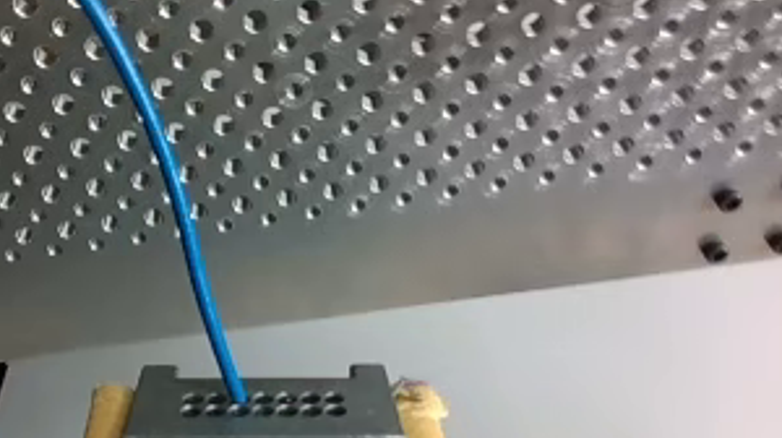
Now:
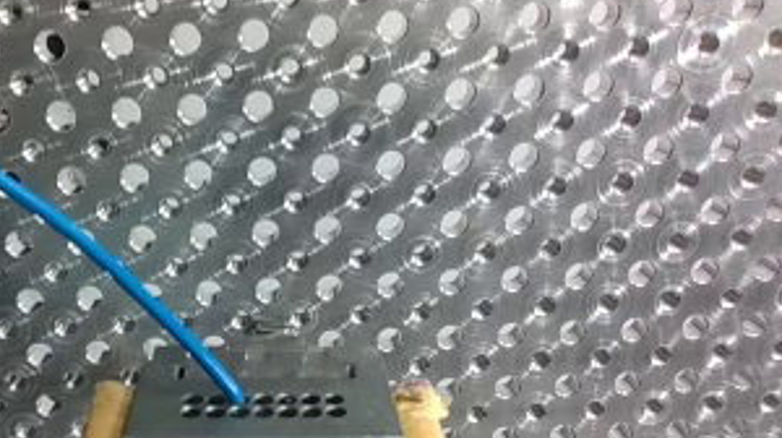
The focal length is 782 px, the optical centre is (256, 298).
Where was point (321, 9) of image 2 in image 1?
out of view
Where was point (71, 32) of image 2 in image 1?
out of view
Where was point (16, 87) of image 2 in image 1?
out of view
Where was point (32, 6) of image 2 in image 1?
out of view
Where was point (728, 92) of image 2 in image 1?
out of view
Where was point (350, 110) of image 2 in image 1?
out of view
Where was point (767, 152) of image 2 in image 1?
out of view
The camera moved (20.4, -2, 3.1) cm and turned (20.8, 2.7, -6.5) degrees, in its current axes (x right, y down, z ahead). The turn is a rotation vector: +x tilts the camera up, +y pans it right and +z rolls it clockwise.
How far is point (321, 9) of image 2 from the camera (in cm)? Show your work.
Match in image 1: out of view, so can't triangulate
Depth ≈ 23.8 cm
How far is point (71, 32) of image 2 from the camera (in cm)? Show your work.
Match in image 1: out of view, so can't triangulate
Depth ≈ 24.1 cm
